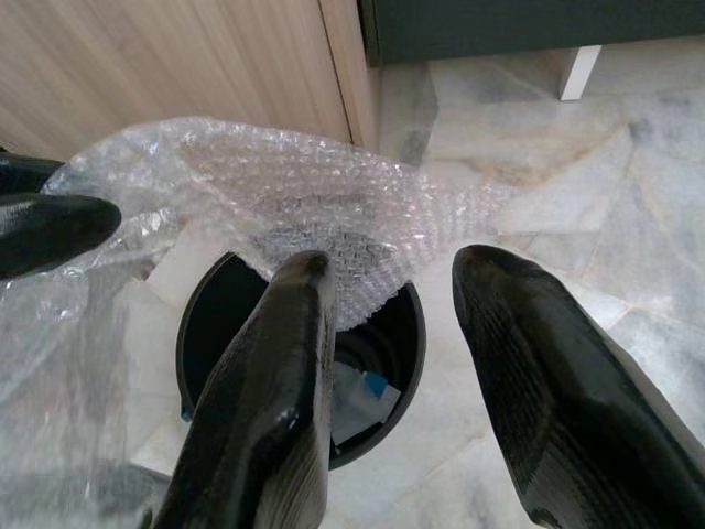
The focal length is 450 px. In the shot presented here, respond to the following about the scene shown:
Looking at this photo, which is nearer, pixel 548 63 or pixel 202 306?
pixel 202 306

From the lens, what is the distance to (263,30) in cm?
49.7

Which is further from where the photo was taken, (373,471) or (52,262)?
(373,471)

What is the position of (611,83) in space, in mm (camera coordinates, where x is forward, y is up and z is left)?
(902, 367, -529)

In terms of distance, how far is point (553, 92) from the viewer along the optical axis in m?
0.916

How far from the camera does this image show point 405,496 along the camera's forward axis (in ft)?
2.218

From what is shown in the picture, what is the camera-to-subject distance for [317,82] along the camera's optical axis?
566 mm

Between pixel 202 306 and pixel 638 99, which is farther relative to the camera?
pixel 638 99

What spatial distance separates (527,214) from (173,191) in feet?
2.475

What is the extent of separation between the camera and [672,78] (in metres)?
0.883

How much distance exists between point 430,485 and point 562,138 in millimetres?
683

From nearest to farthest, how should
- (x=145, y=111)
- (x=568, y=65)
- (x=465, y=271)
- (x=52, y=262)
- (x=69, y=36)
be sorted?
(x=465, y=271) → (x=52, y=262) → (x=69, y=36) → (x=145, y=111) → (x=568, y=65)

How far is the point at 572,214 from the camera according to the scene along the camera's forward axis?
2.682 ft

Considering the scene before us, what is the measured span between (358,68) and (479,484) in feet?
2.078

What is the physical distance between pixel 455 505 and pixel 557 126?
0.719 meters

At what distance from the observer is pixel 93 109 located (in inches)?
24.71

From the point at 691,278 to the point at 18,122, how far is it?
108.8 centimetres

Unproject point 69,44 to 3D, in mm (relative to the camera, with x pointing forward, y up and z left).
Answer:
(526, 259, 334)

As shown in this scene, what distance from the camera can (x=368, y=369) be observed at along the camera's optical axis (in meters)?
0.769

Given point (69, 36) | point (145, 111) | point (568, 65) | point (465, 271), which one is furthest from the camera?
point (568, 65)

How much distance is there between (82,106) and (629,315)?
89.8cm

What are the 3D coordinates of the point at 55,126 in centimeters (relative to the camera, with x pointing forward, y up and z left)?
(66.3, 20.5, 44.2)

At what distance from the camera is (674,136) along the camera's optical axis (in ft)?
2.756
